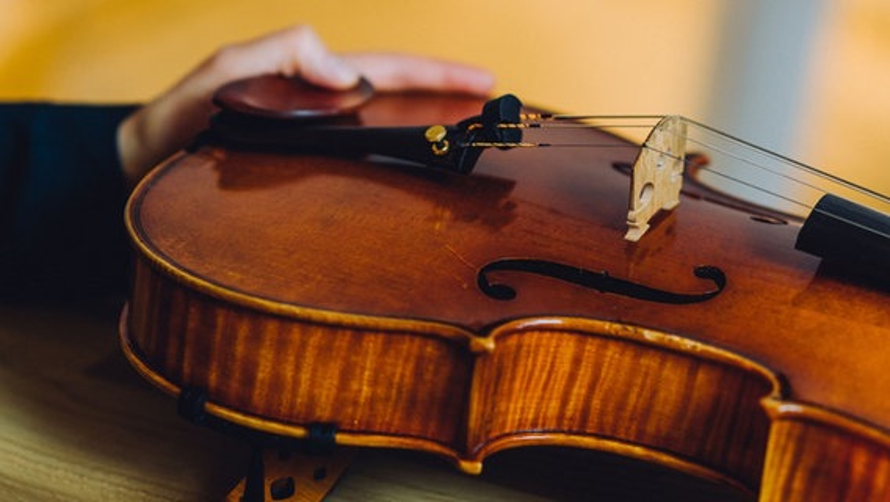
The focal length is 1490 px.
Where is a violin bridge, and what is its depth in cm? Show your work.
Position in the image: (657, 174)
Edges: (633, 240), (677, 116)
Span in pixels = √((677 - 633)² + (240 - 116)²) = 132 px
True span ≈ 3.6 cm
Distance = focal length · true span / span in pixels = 1490 · 3.6 / 132 = 40.6 cm
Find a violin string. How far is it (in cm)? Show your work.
Position in the image: (730, 138)
Edges: (520, 116), (887, 198)
Span in pixels = √((887 - 520)² + (198 - 116)²) = 376 px
True span ≈ 12.3 cm
Distance = focal length · true span / span in pixels = 1490 · 12.3 / 376 = 48.7 cm
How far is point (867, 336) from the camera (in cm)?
37.0
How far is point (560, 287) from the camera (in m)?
0.379
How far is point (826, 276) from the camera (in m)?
0.393
